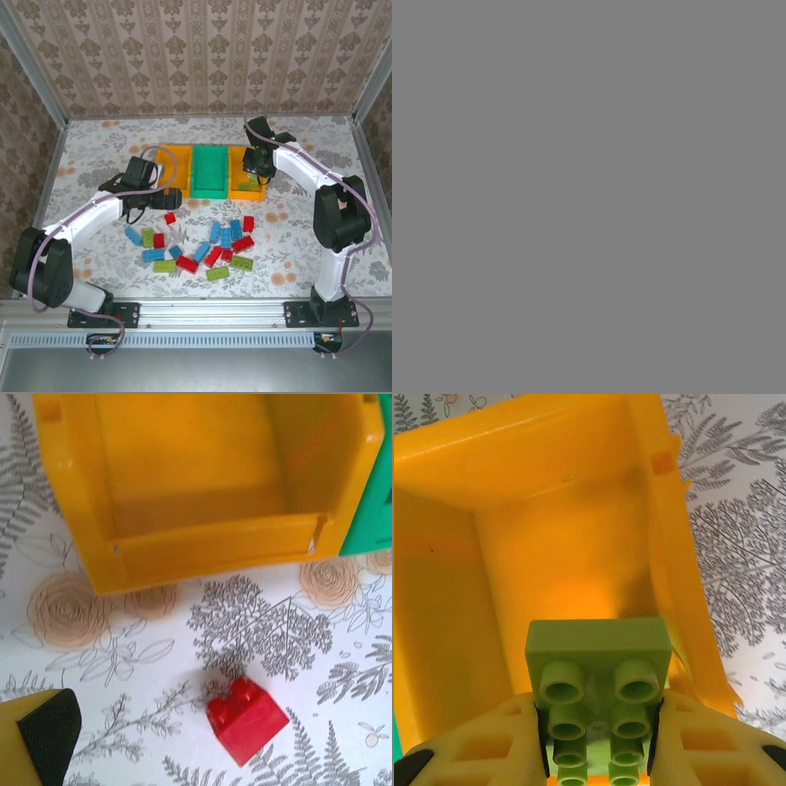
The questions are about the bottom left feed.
> left/right distance from the fingertips to the red lego at <248, 720>
Estimate: 5 mm to the right.
> In the wrist-mounted camera's picture, how far above or below the tool's aim does the red lego at <248, 720> appear?
55 mm down.
> How much does the wrist need to advance for the fingertips to be even with the red lego at <248, 720>?
43 mm along the approach axis.
